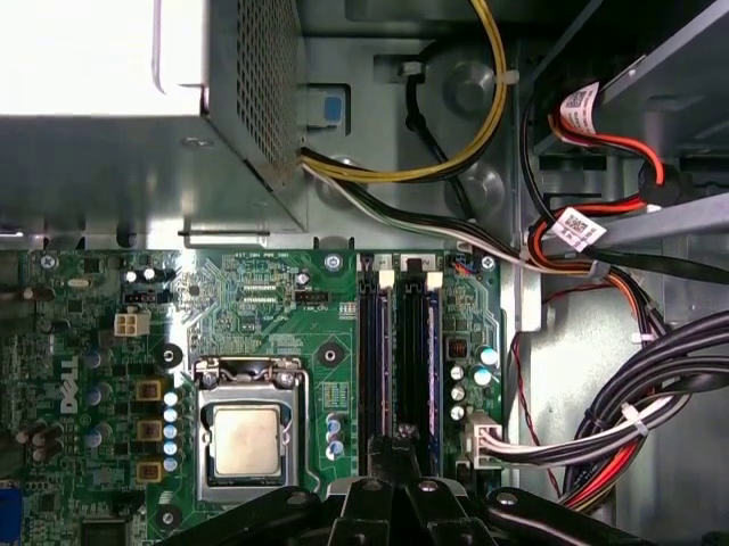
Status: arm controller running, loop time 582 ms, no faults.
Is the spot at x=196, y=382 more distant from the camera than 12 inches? No
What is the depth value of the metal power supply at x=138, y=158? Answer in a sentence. The distance from the camera to the metal power supply at x=138, y=158 is 3.7 inches.
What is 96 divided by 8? 96 divided by 8 is 12.
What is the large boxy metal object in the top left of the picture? A power supply
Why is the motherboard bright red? It isn't red; it's green.
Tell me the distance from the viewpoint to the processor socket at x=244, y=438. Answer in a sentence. The scene depth at the processor socket at x=244, y=438 is 8.0 inches.
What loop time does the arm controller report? The arm controller reports a loop time of 582 ms.
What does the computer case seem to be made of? The case seems to be made of metal.
